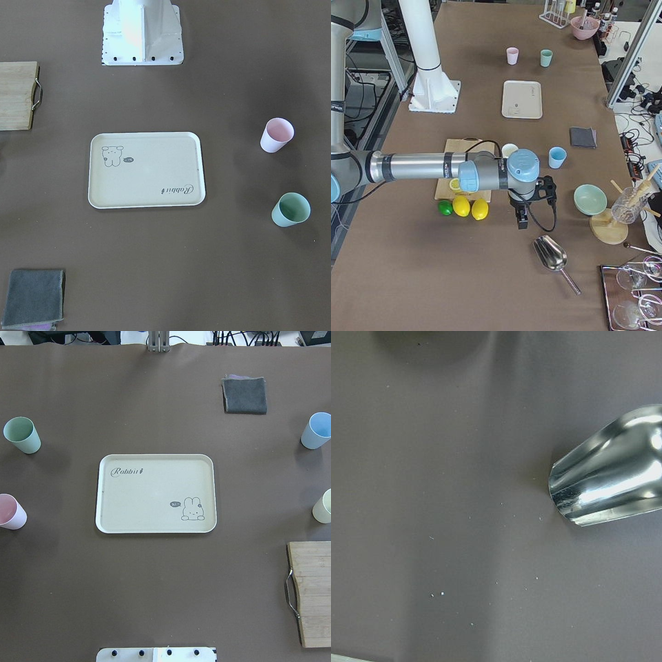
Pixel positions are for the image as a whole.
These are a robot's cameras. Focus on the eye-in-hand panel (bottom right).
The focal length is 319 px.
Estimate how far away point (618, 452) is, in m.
0.31
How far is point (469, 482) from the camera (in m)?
0.35
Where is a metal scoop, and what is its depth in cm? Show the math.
Pixel: (628, 466)
Edge pixels: (625, 414), (649, 511)
Span in pixels = sqrt((649 - 625)^2 + (511 - 414)^2) = 100 px
Actual span: about 9.8 cm
Depth = focal length * actual span / span in pixels = 319 * 9.8 / 100 = 31.3 cm
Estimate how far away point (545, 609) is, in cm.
33.6
